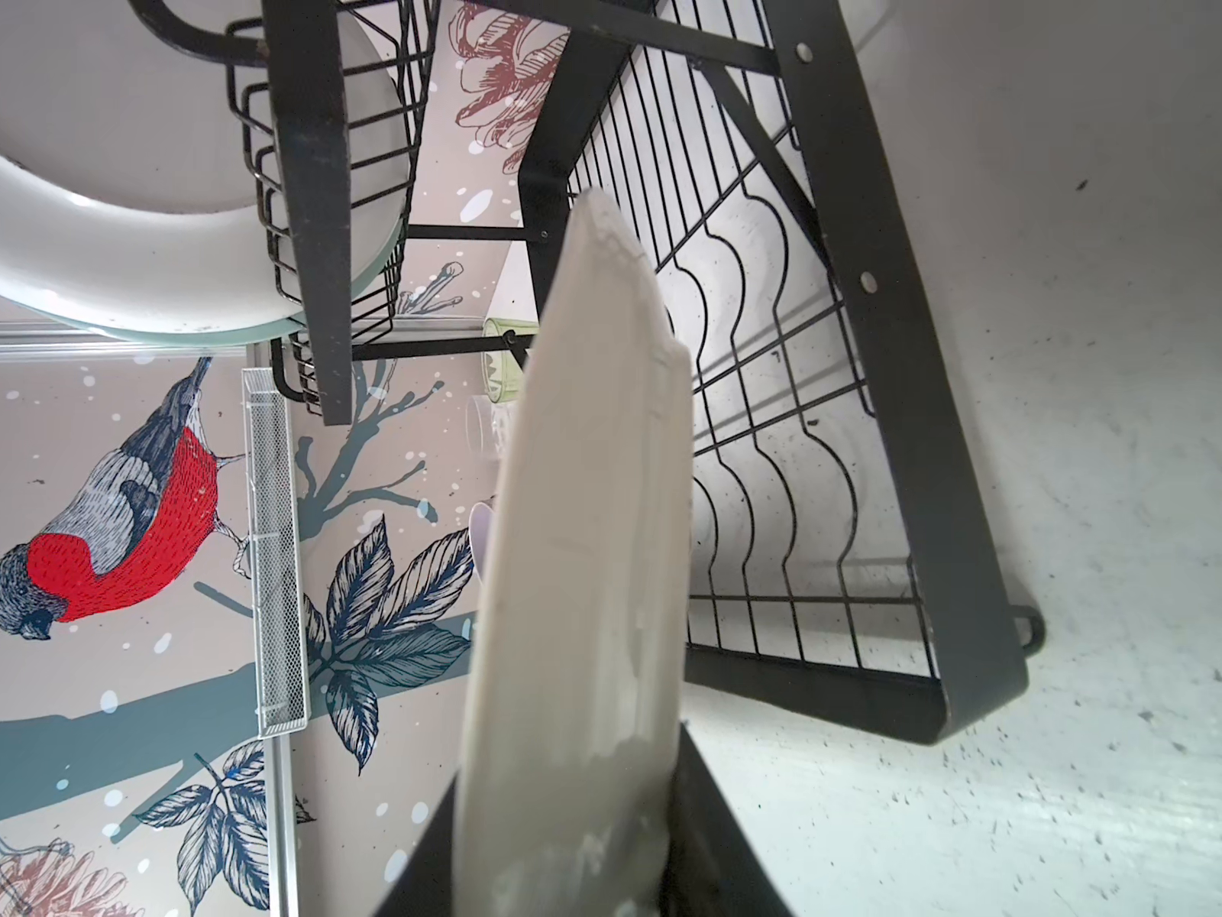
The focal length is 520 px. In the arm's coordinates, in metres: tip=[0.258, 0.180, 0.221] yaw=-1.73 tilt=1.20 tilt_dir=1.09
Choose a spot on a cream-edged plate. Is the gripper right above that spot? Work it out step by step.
Cream-edged plate: pixel (46, 157)
Where the gripper would land: (1144, 568)
Gap right in the picture ≈ -0.181 m
Gap up in the picture ≈ 0.132 m
Picture right, in the arm's axes = (cos(yaw), sin(yaw)) = (cos(-1.73), sin(-1.73)) = (-0.159, -0.987)
Picture up, in the arm's axes = (-sin(yaw), cos(yaw)) = (0.987, -0.159)
Move = gap right * picture right + gap up * picture up = -0.181 * (-0.159, -0.987) + 0.132 * (0.987, -0.159) = (0.159, 0.158) m
Target = tip + move = (0.258, 0.180) + (0.159, 0.158) = (0.417, 0.338) m
Length of the move = sqrt(0.159^2 + 0.158^2) = 0.224 m
Lined up (within 0.02 m)? 0.224 >= 0.02, so no
